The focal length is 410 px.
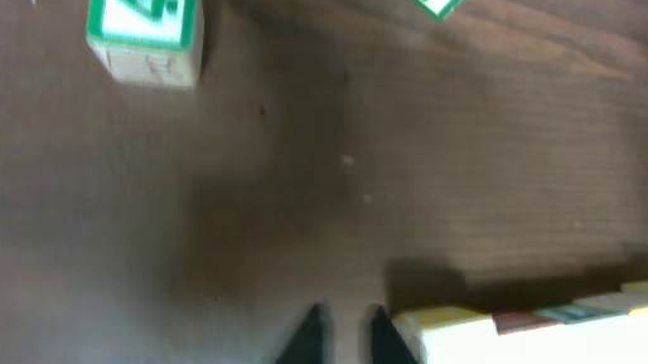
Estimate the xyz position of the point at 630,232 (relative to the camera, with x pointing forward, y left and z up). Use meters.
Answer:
(0.197, -0.155, -0.026)

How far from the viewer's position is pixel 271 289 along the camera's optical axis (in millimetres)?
154

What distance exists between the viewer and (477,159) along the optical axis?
7.16 inches

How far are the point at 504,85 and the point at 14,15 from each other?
0.656 ft

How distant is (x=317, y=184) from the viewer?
0.164m

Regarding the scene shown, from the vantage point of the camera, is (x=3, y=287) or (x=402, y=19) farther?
(x=402, y=19)

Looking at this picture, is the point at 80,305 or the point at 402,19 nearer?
the point at 80,305

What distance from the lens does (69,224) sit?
143 mm

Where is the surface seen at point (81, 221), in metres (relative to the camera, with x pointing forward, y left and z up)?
(0.144, 0.083, -0.013)

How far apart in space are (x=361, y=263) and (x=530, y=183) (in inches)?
3.59

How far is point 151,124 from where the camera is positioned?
153 millimetres

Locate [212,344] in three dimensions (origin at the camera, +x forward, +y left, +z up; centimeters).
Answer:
(14.7, 3.9, -5.8)

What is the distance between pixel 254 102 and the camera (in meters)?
0.163

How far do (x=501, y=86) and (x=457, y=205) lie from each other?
64mm

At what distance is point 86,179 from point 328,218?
8.7cm

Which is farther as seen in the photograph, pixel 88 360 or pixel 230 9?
pixel 230 9

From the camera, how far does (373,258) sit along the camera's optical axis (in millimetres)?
164

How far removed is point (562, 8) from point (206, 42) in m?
0.181

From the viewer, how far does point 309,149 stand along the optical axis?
6.50 inches

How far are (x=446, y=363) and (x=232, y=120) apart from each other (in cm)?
11.6

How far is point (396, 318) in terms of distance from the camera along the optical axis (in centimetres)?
16.2
